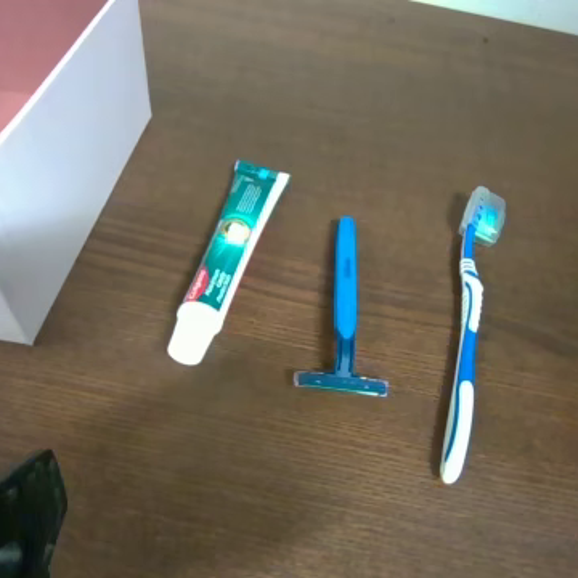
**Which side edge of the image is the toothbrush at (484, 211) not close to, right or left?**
left

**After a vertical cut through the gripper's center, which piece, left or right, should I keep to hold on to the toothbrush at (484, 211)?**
right

